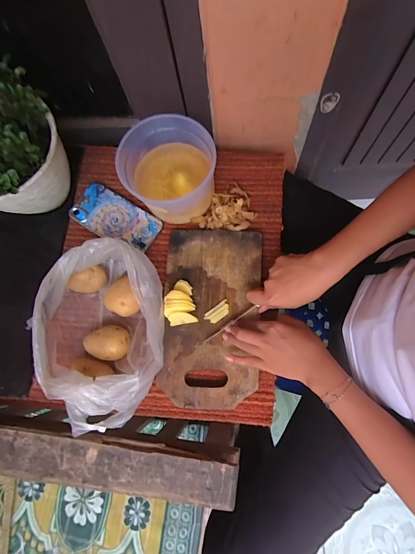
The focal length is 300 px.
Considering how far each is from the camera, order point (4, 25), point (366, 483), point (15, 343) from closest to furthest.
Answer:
point (366, 483) → point (4, 25) → point (15, 343)

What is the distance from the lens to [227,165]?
1.771 ft

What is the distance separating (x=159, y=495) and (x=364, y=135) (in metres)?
0.82

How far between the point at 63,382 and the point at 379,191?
3.194 ft

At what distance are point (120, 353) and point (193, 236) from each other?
212 mm

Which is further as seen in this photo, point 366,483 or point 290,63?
point 290,63

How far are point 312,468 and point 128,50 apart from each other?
2.100ft

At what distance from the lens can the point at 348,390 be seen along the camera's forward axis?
33.5 centimetres

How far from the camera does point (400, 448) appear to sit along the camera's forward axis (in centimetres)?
29.5

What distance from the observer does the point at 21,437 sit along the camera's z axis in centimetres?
43.9

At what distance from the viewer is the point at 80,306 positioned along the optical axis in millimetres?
515

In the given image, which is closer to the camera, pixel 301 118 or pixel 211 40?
pixel 211 40

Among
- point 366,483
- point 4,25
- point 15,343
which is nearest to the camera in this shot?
point 366,483

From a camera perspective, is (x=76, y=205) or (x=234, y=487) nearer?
(x=234, y=487)

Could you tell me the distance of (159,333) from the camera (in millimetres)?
444

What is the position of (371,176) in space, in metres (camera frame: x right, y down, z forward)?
(0.490, -0.296, 0.843)

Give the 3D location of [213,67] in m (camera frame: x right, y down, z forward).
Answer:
(0.012, -0.308, 0.443)

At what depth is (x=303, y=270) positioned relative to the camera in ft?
1.24

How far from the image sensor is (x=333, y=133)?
2.162ft

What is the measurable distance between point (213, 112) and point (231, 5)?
164mm

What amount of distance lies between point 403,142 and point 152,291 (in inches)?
28.42

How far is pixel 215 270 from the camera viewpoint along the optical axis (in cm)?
48.4

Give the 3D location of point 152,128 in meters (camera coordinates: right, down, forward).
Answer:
(-0.080, -0.229, 0.476)
